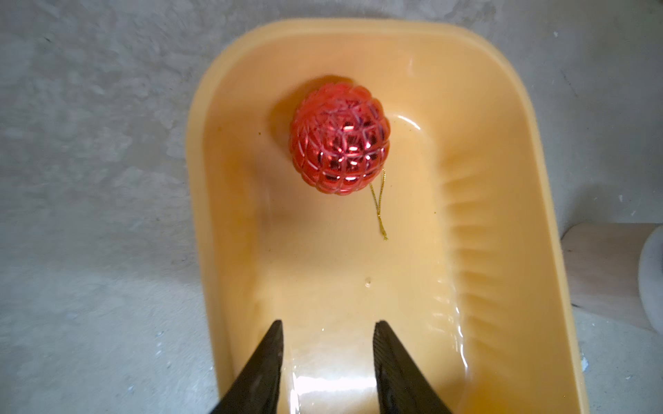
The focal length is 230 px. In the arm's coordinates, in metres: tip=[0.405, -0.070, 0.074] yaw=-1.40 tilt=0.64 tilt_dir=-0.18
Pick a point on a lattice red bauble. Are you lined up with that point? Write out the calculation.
Lattice red bauble: at (339, 127)
Spot straight below the gripper: (307, 299)
Gap right in the picture: about 0.008 m
Gap up in the picture: about 0.089 m
Picture right, in the arm's axes = (cos(yaw), sin(yaw)) = (cos(-1.40), sin(-1.40)) = (0.170, -0.985)
Picture up, in the arm's axes = (-sin(yaw), cos(yaw)) = (0.985, 0.170)
Move = gap right * picture right + gap up * picture up = 0.008 * (0.170, -0.985) + 0.089 * (0.985, 0.170) = (0.089, 0.007) m
Goal = tip + move = (0.405, -0.070) + (0.089, 0.007) = (0.494, -0.063) m
Length of the move = sqrt(0.089^2 + 0.007^2) = 0.089 m
Lined up (within 0.02 m)? 0.089 >= 0.02, so no
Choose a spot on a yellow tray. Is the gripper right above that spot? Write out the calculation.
Yellow tray: at (463, 279)
Spot straight below the gripper: (307, 299)
Gap right in the picture: about 0.119 m
Gap up in the picture: about 0.007 m
Picture right, in the arm's axes = (cos(yaw), sin(yaw)) = (cos(-1.40), sin(-1.40)) = (0.170, -0.985)
Picture up, in the arm's axes = (-sin(yaw), cos(yaw)) = (0.985, 0.170)
Move = gap right * picture right + gap up * picture up = 0.119 * (0.170, -0.985) + 0.007 * (0.985, 0.170) = (0.027, -0.116) m
Goal = tip + move = (0.405, -0.070) + (0.027, -0.116) = (0.432, -0.186) m
Length of the move = sqrt(0.027^2 + (-0.116)^2) = 0.119 m
Lined up (within 0.02 m)? 0.119 >= 0.02, so no
